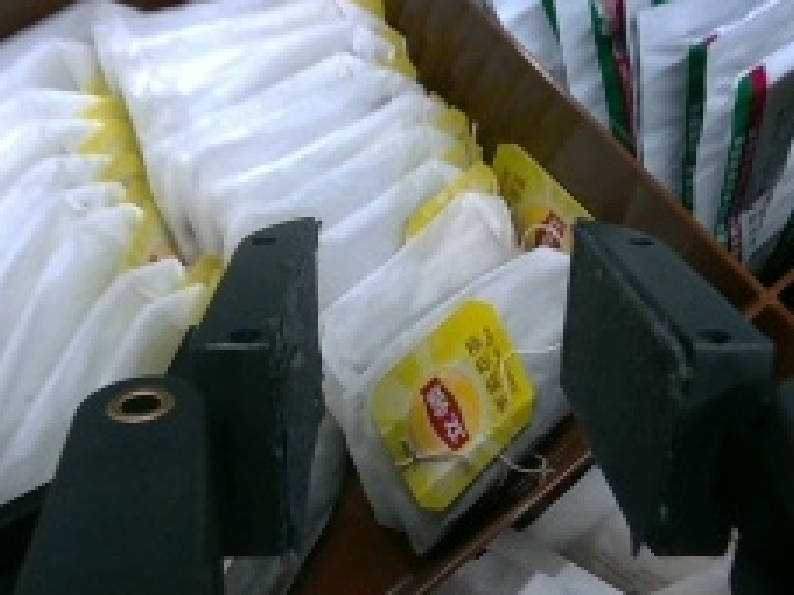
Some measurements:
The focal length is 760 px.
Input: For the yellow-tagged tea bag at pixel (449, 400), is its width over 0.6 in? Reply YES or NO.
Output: YES.
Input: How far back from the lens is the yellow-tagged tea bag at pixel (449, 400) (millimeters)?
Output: Estimated at 128 mm.
